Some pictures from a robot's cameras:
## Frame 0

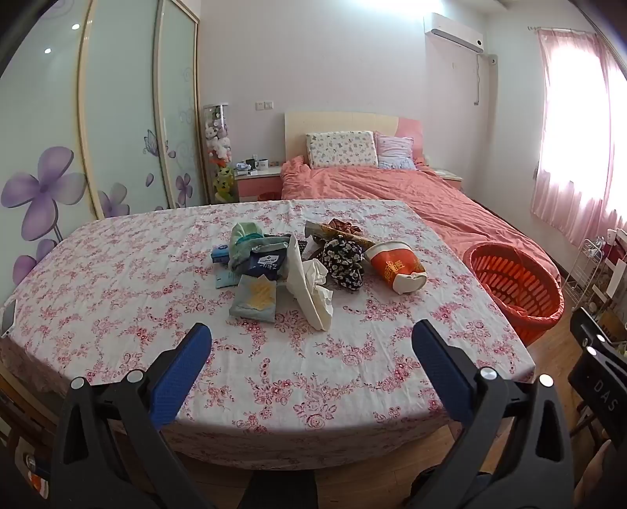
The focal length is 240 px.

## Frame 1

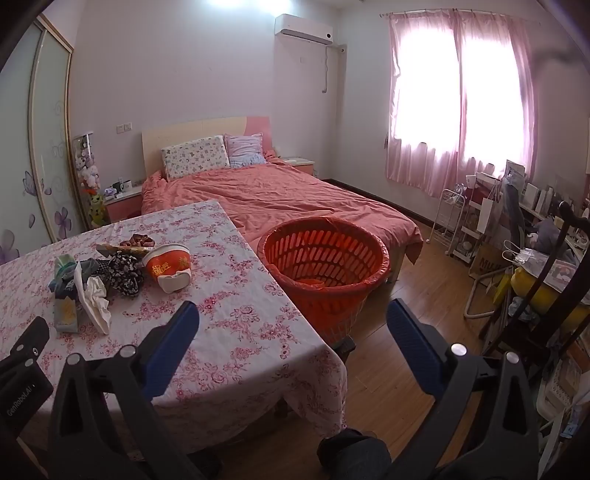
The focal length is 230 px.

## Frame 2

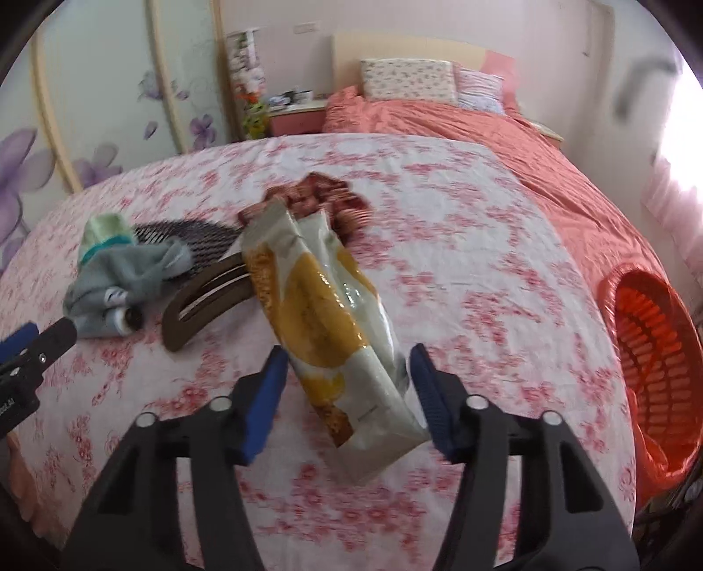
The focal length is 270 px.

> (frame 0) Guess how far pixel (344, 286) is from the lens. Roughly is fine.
~34 cm
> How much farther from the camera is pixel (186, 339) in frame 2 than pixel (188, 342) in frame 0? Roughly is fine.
5 cm
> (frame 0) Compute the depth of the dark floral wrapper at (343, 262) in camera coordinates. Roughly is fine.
~33 cm
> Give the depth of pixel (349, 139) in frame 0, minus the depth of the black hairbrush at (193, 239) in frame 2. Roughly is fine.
192 cm
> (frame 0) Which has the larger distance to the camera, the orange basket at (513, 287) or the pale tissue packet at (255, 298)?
the orange basket
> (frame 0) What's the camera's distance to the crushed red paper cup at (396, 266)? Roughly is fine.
~35 cm
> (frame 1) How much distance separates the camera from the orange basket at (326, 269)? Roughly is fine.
~64 cm
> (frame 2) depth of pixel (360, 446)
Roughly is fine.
~9 cm
